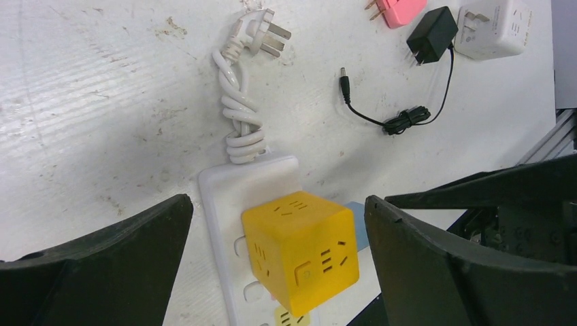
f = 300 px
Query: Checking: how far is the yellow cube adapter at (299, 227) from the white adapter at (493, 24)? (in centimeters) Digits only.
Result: 33.0
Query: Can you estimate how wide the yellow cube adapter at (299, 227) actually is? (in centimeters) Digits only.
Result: 8.0
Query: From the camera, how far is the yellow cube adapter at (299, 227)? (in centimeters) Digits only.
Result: 18.4
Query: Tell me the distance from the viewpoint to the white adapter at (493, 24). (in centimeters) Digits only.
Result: 32.5
